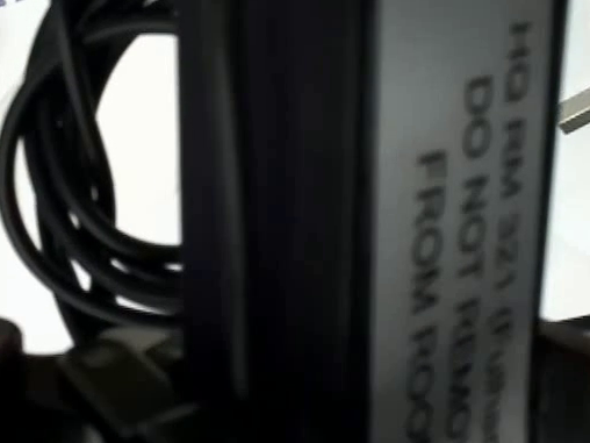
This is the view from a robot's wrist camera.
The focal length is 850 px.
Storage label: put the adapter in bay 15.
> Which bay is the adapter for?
The adapter goes in bay 15.
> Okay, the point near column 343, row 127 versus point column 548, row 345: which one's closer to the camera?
the point near column 343, row 127
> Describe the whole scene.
A black object with a pale printed label fills much of the view, with loops of black cable to its left. The background is bright white, and dark, blurry shapes show at the lower edges.
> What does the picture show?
A close, blurry view of a black object with a printed label, next to a looped black cable.
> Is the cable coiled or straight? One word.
Coiled
